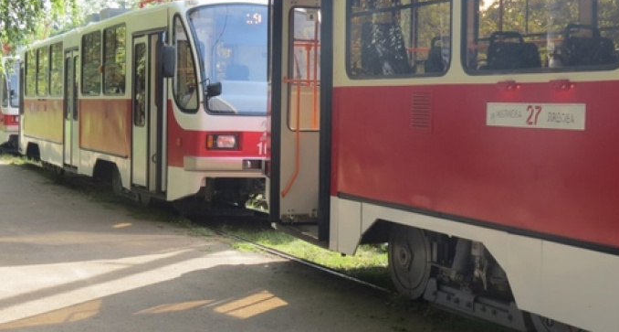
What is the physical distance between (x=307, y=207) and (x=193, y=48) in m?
4.17

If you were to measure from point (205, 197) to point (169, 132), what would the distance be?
104cm

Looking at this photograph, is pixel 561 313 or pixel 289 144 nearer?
pixel 561 313

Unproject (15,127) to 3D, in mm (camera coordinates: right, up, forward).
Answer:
(-8321, 1084, 29386)

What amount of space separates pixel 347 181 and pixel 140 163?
7085 millimetres

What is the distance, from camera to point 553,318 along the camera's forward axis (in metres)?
5.97

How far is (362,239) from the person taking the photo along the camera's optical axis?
822cm

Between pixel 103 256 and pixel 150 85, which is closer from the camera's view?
pixel 103 256

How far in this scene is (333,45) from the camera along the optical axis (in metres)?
8.38

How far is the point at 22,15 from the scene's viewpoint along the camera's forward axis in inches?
615

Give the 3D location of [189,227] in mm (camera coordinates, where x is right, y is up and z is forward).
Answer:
(-1579, -805, 13731)

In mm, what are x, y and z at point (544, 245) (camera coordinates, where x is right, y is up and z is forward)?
(1342, -454, 6013)

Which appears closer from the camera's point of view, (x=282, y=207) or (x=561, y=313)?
(x=561, y=313)

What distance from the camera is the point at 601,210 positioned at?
557 cm

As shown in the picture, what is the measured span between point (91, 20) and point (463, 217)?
12704 millimetres

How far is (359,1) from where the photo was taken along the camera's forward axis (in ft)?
26.5

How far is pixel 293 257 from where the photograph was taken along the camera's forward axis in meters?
11.0

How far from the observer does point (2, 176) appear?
2236cm

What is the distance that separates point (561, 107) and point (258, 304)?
144 inches

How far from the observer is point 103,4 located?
213ft

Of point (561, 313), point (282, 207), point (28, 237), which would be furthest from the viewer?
point (28, 237)

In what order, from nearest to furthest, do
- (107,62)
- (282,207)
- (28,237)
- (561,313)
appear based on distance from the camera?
(561,313) < (282,207) < (28,237) < (107,62)

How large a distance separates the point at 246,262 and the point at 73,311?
2714mm
